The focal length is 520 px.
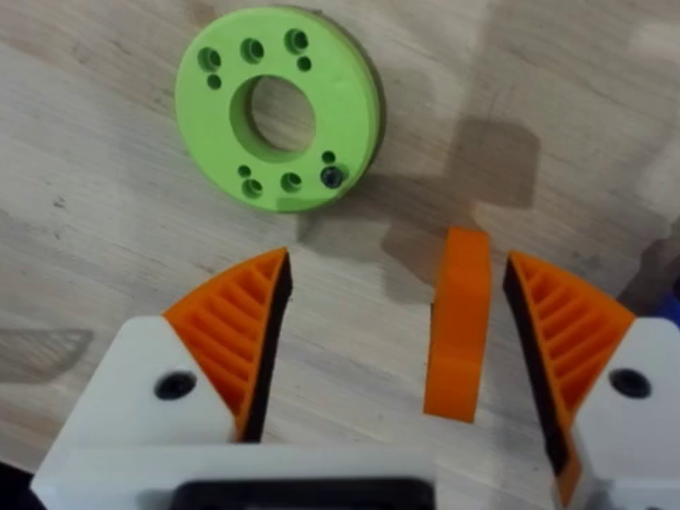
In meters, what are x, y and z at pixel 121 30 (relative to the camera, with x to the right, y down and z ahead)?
(-0.100, -0.103, 0.247)

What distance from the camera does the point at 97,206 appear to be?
294 mm

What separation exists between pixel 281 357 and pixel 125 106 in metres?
0.16

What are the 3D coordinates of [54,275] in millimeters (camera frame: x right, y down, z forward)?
(-167, 12, 323)

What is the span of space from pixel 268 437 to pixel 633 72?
299 millimetres

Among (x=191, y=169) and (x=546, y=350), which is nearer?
(x=546, y=350)

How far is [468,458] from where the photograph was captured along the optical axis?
1.072ft

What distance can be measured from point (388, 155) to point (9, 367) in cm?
29.8

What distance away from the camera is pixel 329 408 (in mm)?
330

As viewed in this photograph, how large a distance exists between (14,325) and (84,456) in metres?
0.29

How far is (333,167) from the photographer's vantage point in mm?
232

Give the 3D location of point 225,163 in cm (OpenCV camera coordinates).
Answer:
(-5.2, -4.2, 24.4)

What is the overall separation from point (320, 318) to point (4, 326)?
208mm

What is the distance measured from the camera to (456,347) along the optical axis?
198 millimetres

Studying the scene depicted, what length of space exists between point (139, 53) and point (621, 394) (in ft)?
0.80

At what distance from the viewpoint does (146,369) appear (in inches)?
4.83

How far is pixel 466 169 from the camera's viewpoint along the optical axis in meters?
0.24

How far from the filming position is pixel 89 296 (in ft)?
1.07

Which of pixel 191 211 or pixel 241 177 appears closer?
pixel 241 177

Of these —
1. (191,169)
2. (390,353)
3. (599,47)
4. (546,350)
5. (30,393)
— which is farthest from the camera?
(30,393)

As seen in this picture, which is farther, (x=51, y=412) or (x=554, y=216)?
(x=51, y=412)

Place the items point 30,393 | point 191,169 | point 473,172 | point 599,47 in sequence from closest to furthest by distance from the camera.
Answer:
point 599,47 < point 473,172 < point 191,169 < point 30,393

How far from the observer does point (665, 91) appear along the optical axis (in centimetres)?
20.9
